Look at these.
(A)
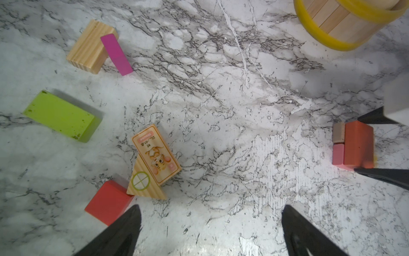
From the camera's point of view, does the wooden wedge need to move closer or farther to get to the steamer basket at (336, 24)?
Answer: Farther.
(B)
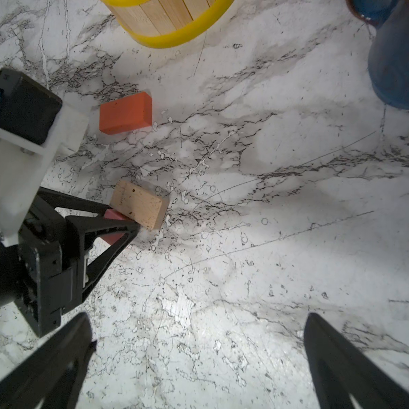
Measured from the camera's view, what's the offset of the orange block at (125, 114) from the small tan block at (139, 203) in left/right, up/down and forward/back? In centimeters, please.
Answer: 1.9 centimeters to the left / 8.7 centimeters up / 1.7 centimeters forward.
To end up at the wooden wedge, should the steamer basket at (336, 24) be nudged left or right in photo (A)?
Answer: Left.
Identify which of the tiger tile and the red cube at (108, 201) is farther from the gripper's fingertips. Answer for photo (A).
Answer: The red cube.
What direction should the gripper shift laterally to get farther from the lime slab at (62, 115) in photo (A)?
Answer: Right.
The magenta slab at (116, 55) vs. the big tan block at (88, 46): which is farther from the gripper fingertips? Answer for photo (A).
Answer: The big tan block.
